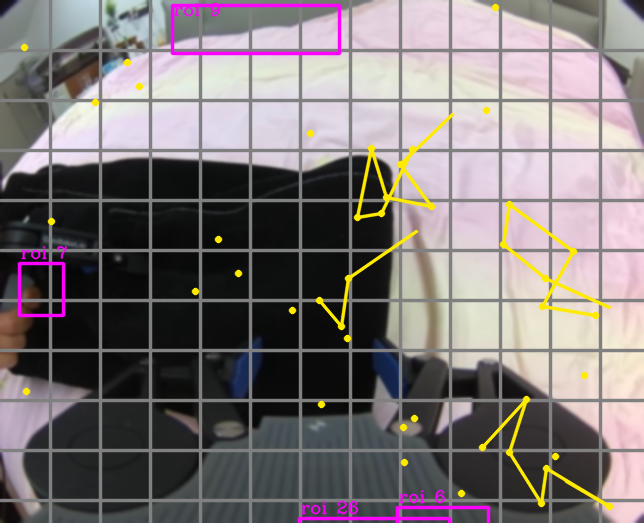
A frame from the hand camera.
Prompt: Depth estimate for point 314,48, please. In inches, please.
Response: It's about 22.5 inches away.

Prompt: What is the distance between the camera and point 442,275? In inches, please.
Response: 8.8 inches from the camera.

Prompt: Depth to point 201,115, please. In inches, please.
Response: Around 17.1 inches.

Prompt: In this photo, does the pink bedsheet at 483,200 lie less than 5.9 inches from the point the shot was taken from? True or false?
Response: False

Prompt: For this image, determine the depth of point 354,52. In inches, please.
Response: Roughly 21.2 inches from the viewpoint.

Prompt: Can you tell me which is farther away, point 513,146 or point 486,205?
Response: Point 513,146, I'd say.

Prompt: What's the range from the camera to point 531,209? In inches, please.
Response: It's about 9.7 inches away.

